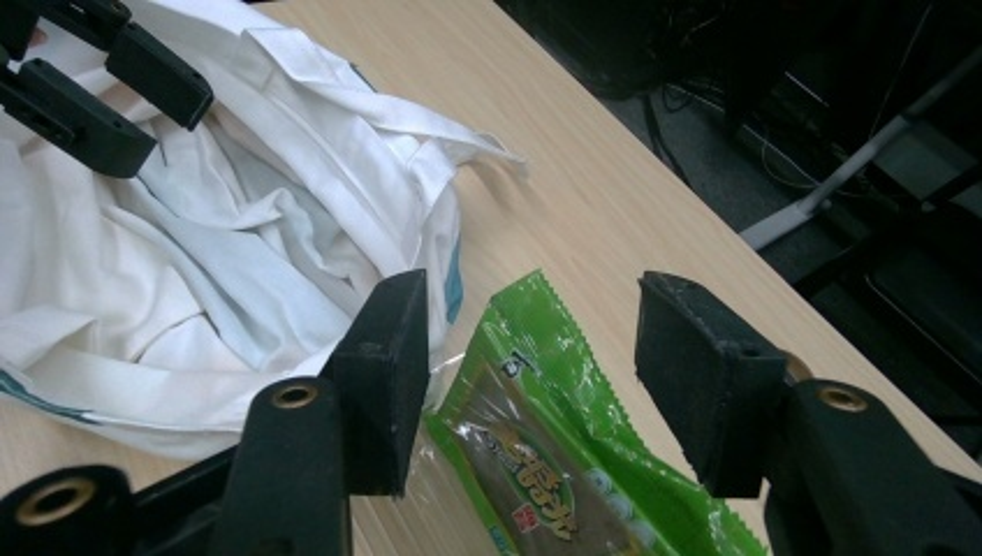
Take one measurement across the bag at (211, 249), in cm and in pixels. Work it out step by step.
True size: about 22.2 cm
Endpoints: (125, 441), (307, 38)
Size in pixels = sqrt((307 - 125)^2 + (441 - 38)^2) = 442 px
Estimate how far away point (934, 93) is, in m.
1.132
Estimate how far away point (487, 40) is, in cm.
52.6
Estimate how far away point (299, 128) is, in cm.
31.6
